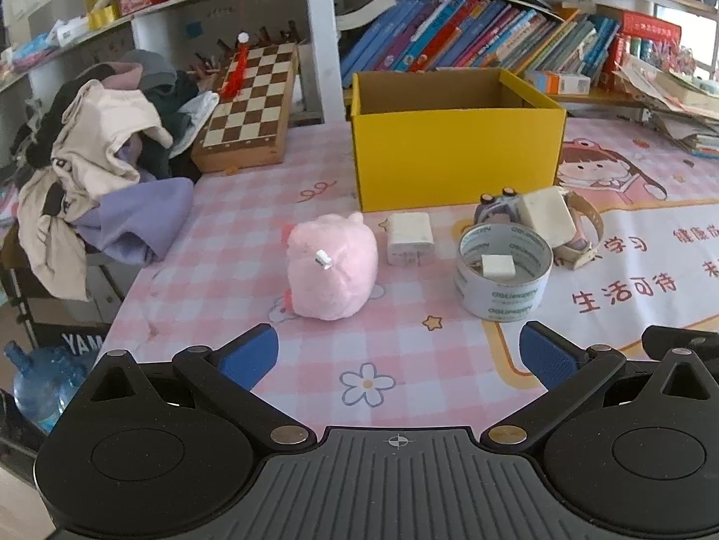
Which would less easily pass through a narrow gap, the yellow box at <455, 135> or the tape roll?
the yellow box

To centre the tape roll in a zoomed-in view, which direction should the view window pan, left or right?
right

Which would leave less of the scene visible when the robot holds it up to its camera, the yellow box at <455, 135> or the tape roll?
the yellow box

